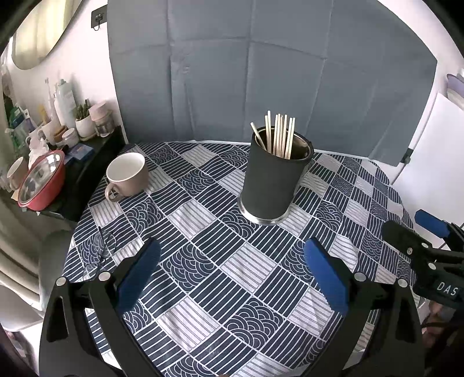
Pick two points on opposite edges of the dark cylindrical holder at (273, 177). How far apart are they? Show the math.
Physical span ~ 9.3 cm
Edges: (246, 171), (298, 183)
Span in the image = sqrt((298 - 246)**2 + (183 - 171)**2) = 53 px
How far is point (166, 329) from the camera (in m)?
0.202
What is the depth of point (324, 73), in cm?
36.3
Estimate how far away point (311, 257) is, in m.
0.098
